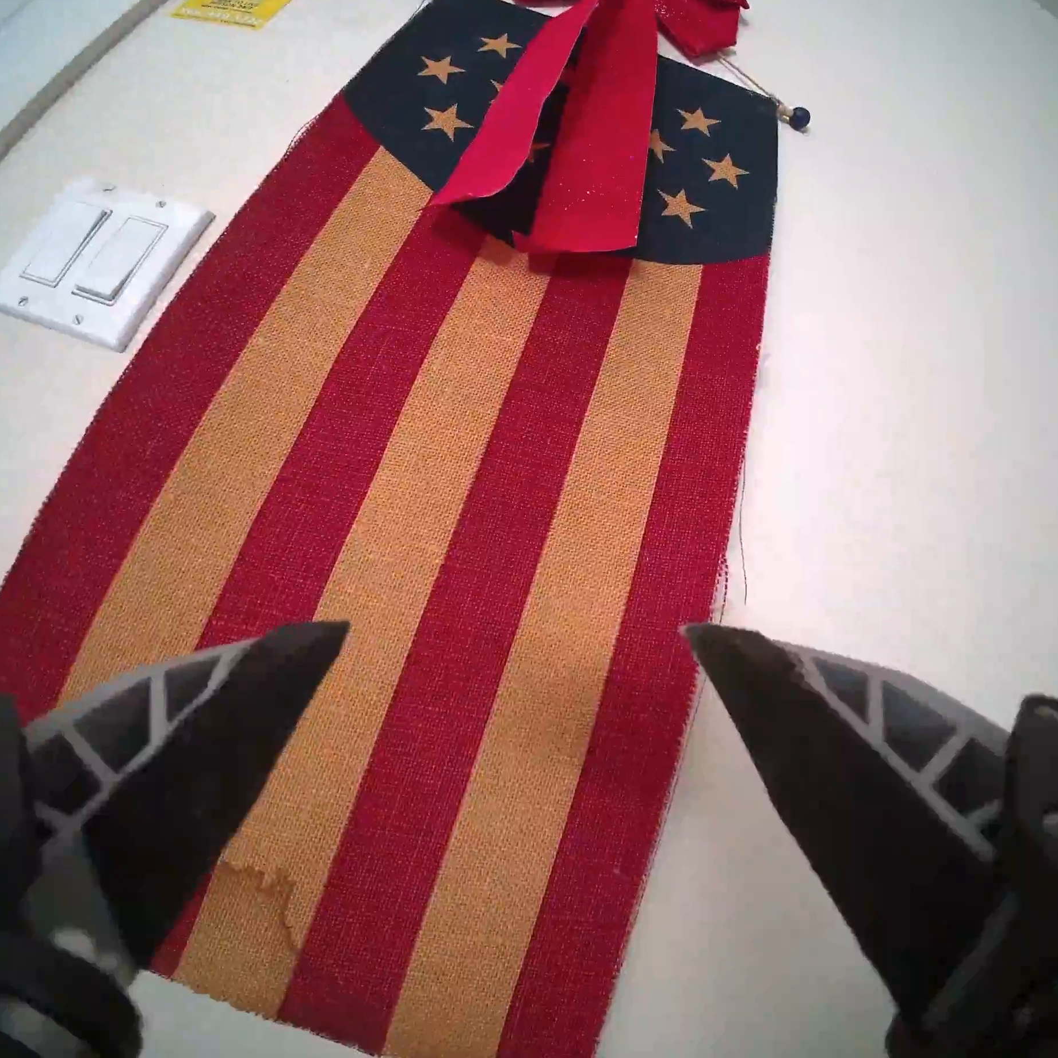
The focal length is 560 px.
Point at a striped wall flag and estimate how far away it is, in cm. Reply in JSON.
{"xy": [398, 426], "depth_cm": 30.3}
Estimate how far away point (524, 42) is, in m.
0.439
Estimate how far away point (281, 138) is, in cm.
36.2
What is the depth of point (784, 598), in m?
0.317
